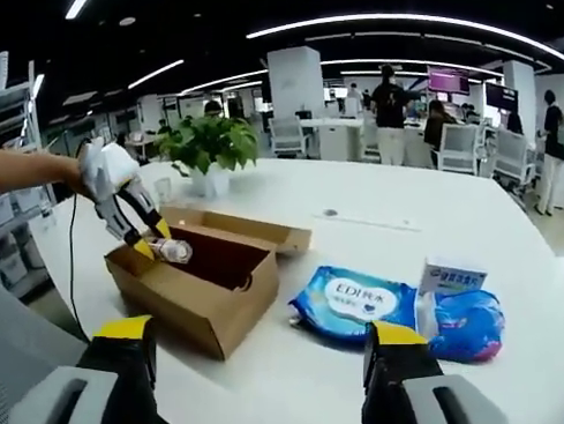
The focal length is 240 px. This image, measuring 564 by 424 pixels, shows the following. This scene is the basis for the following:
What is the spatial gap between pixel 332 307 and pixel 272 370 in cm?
11.8

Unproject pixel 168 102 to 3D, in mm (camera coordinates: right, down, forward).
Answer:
(-2716, -2696, 5074)

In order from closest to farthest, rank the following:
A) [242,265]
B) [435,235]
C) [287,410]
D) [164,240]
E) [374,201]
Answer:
[287,410]
[164,240]
[242,265]
[435,235]
[374,201]

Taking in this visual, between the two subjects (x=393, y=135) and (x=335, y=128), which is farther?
(x=335, y=128)

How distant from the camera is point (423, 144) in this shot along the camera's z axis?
2.579m

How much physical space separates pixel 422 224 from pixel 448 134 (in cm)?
219.3

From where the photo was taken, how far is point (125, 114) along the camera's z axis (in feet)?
16.029

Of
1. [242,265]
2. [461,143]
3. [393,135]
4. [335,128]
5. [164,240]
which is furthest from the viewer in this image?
[335,128]

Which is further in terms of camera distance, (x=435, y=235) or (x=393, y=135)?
(x=393, y=135)

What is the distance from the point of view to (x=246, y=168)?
121.7cm

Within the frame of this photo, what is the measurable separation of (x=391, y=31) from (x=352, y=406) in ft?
19.008

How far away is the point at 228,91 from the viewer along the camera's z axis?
17.603ft

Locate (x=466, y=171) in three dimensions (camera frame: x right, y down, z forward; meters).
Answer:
(2.041, -0.425, 2.096)

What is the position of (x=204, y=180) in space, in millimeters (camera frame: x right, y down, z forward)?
(-275, -112, 839)

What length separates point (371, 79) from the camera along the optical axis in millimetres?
5310

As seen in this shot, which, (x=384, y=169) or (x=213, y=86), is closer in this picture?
(x=384, y=169)

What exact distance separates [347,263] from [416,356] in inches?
15.83

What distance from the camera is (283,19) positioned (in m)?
3.260

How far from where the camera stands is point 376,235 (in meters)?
0.541

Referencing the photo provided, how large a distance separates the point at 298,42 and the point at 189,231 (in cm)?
582.1

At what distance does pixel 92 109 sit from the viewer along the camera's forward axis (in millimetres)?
4286

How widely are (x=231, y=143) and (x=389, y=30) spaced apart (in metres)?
5.241

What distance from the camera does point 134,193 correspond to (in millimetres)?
321
